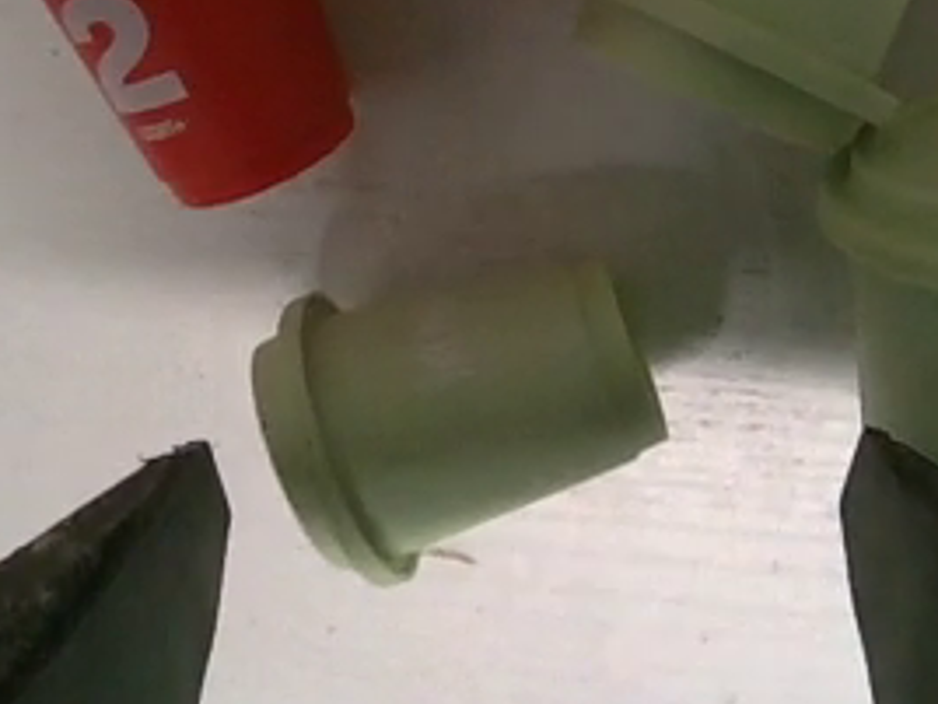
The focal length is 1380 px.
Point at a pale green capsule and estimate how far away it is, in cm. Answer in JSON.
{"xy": [456, 415], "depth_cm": 15.5}
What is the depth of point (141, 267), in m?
0.19
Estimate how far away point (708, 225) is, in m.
0.17
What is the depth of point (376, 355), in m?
0.16
